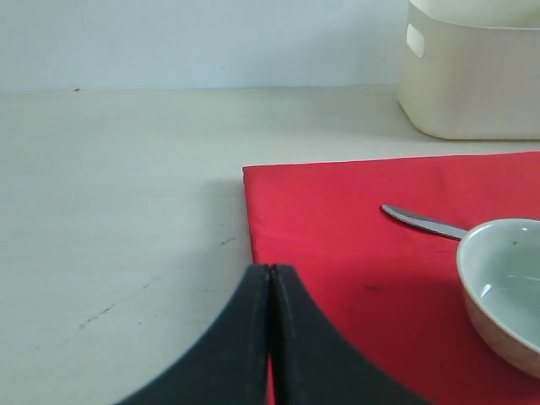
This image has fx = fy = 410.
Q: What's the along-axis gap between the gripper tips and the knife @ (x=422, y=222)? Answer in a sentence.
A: That'd be 9.0 inches.
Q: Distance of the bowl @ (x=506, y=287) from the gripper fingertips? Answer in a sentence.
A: I estimate 10.3 inches.
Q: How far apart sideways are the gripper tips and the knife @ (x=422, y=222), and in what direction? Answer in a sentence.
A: I'd say 5.2 inches right.
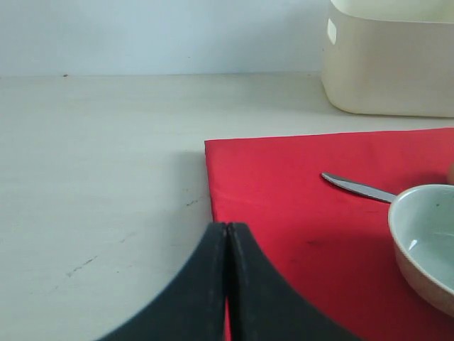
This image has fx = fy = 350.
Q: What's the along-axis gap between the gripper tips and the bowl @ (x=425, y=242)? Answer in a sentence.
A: That'd be 6.4 inches.
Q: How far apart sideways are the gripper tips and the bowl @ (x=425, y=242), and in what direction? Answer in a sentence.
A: I'd say 6.8 inches right.
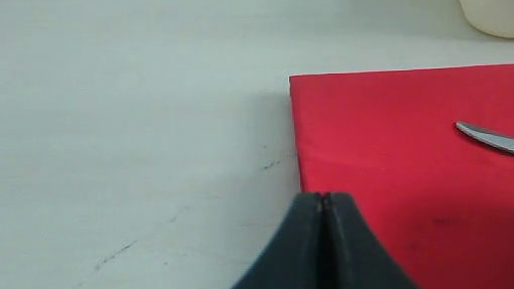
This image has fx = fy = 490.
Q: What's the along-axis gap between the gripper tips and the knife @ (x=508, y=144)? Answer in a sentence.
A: That'd be 9.0 inches.
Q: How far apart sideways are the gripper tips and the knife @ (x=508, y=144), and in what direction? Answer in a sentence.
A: I'd say 5.3 inches right.
